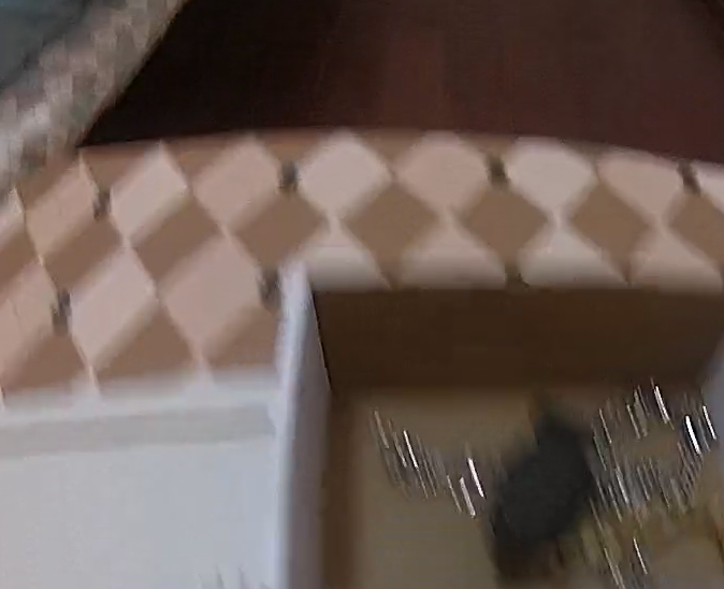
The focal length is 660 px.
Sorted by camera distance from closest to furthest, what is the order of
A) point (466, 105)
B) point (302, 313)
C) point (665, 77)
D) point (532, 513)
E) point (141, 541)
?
point (532, 513), point (302, 313), point (141, 541), point (466, 105), point (665, 77)

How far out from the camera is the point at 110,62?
590mm

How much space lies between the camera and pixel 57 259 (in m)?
0.367

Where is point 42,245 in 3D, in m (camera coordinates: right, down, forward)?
(-0.200, -0.041, 0.377)

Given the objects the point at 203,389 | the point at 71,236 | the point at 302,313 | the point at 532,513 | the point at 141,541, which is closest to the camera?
the point at 532,513

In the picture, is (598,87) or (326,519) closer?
(326,519)

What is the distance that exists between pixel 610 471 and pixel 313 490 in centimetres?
12.3

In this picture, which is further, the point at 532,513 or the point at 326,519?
the point at 326,519

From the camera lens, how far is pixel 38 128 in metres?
0.502

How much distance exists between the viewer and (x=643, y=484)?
24.5 centimetres

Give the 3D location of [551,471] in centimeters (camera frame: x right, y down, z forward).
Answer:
(6.0, 5.6, 19.9)

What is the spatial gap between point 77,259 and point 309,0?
1444 millimetres

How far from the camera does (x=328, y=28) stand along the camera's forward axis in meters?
1.490

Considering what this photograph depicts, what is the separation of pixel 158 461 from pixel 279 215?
0.498 ft

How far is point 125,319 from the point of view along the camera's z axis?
0.330 m

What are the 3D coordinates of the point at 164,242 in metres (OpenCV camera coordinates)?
(-0.112, -0.033, 0.363)

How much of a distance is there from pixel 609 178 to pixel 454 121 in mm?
868

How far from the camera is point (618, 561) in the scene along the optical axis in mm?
224

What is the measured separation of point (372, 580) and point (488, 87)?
120.3cm

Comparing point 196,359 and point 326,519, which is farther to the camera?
point 196,359

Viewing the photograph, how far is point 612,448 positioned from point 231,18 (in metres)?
1.589

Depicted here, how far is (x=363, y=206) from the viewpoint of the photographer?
0.367 meters

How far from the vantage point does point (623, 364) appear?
0.872 feet
